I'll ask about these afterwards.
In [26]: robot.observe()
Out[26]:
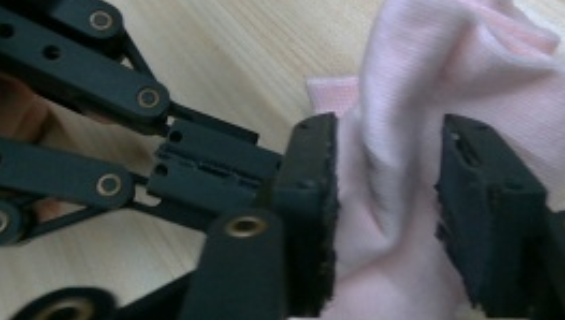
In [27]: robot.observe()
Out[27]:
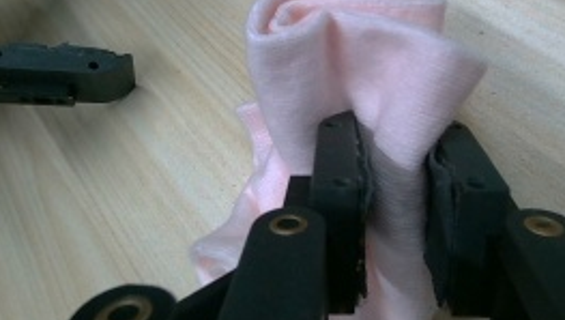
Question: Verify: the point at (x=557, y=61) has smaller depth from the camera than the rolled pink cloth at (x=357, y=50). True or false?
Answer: false

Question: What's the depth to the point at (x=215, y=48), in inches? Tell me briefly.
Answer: Looks like 6.5 inches.

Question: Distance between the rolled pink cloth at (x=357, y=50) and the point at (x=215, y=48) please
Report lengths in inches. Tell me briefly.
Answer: About 3.6 inches, straight-line.

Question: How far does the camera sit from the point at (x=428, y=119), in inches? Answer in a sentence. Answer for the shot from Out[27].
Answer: The camera is 3.2 inches from the point at (x=428, y=119).

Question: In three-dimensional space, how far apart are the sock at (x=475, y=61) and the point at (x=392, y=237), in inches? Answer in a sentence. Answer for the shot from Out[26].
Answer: It comes to 1.4 inches.

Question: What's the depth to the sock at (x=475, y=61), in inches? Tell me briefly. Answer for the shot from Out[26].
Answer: 3.1 inches.

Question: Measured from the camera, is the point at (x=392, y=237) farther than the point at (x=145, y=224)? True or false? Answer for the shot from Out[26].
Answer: false

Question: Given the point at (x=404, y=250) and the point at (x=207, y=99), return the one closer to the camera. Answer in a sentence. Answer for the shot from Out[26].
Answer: The closer one is the point at (x=404, y=250).

